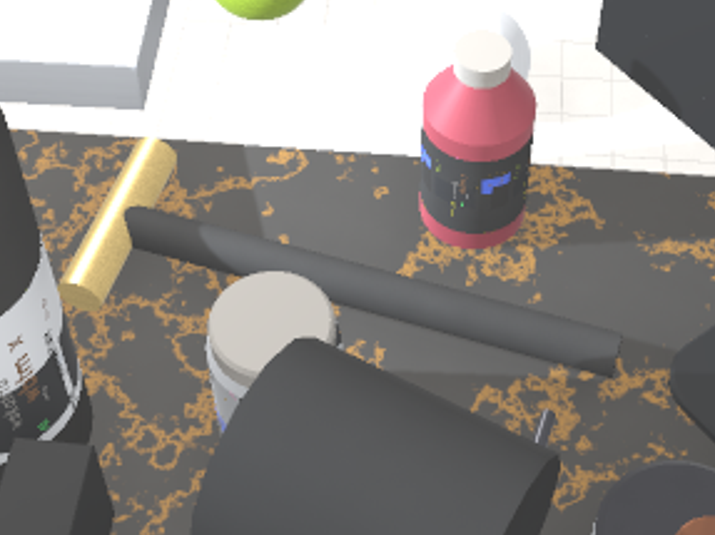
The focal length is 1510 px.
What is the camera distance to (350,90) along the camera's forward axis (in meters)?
0.944

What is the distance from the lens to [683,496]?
74.4cm

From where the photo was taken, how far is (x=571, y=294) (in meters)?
0.854

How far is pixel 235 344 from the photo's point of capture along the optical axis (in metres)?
0.690

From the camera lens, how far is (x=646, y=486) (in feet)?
2.453
